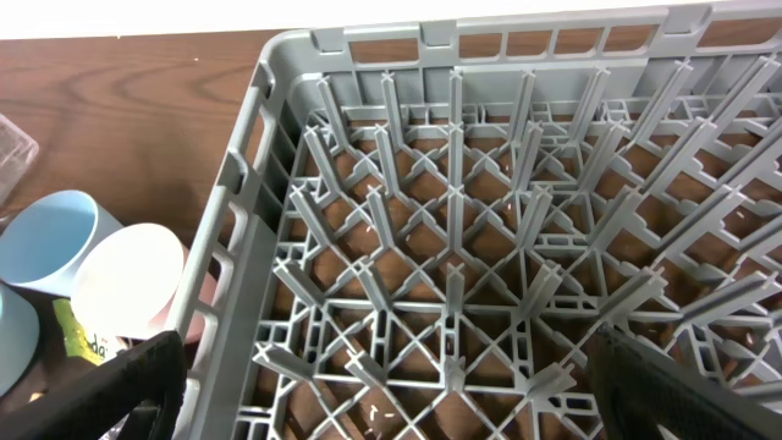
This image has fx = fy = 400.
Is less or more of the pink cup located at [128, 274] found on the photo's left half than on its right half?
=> more
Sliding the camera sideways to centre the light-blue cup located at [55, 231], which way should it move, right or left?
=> left
